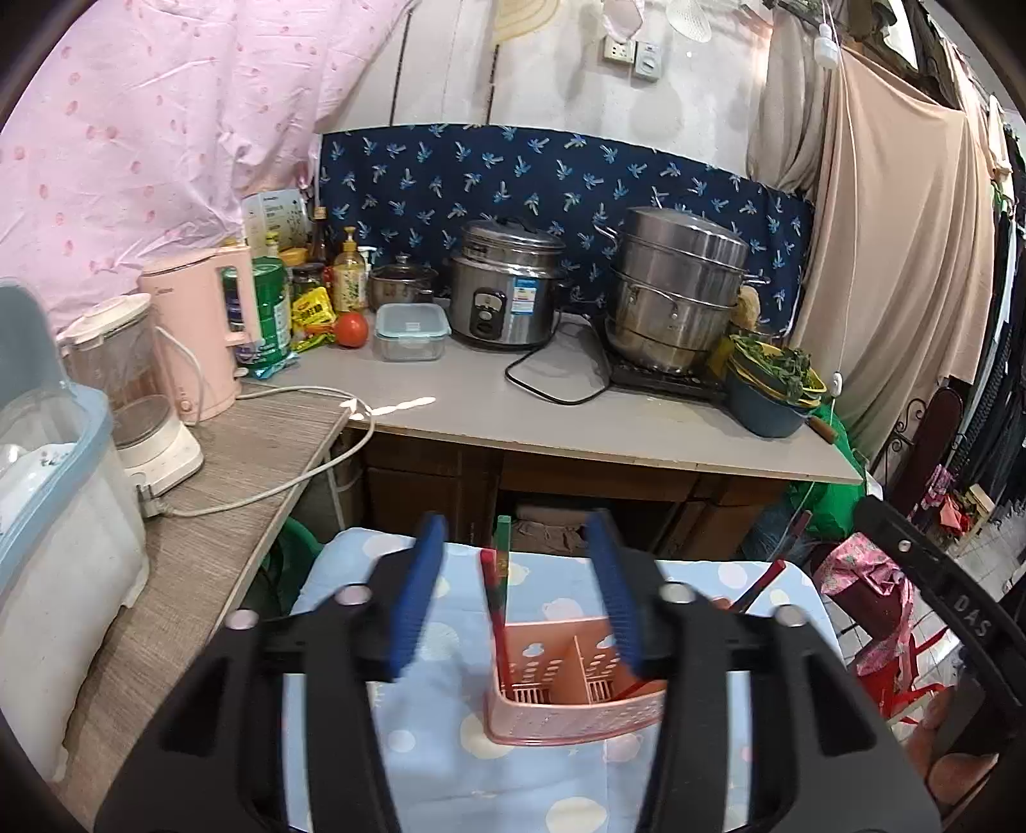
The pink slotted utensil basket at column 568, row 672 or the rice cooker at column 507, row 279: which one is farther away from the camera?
the rice cooker

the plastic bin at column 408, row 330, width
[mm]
about 148 mm

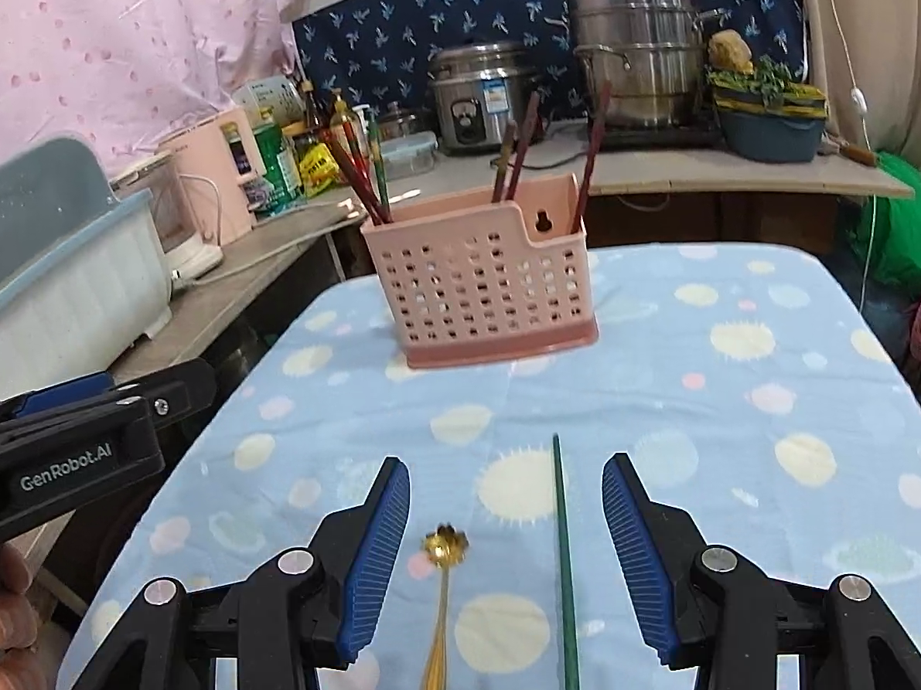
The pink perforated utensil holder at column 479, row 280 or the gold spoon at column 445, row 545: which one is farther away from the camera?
the pink perforated utensil holder

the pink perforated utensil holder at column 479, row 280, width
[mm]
about 178 mm

